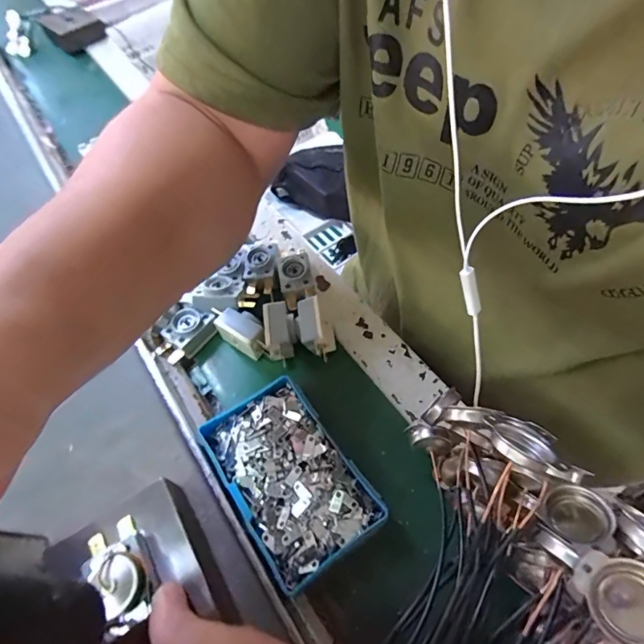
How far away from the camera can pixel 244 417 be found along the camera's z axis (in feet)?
0.903

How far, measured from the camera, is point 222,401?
1.074 feet

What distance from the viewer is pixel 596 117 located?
0.162 m

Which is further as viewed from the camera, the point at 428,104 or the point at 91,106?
the point at 91,106

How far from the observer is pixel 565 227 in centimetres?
19.3

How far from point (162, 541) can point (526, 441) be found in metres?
0.181

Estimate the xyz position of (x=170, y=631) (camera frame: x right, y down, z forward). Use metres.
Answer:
(-0.061, 0.126, 0.167)

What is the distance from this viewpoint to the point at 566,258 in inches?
7.98

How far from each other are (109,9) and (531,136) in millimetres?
1254

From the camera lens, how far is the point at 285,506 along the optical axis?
24.5 centimetres

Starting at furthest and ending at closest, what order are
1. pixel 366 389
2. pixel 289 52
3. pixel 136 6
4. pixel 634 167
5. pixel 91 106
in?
1. pixel 136 6
2. pixel 91 106
3. pixel 366 389
4. pixel 289 52
5. pixel 634 167

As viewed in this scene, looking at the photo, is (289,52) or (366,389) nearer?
(289,52)

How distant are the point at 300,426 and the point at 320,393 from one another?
5.5 cm

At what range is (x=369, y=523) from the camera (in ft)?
0.766

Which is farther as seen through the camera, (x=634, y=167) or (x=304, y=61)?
(x=304, y=61)

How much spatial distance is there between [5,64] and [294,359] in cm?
68.3

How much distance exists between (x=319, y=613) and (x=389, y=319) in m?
0.217

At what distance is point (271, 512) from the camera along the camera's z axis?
24.3cm

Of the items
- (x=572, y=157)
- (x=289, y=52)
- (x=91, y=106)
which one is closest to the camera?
(x=572, y=157)

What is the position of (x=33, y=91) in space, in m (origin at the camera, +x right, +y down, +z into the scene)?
(-0.393, -0.313, 0.596)

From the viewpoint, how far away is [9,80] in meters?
0.612

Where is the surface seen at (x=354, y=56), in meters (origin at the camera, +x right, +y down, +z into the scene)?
(0.019, -0.149, 0.237)

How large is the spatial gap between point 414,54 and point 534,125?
2.88 inches
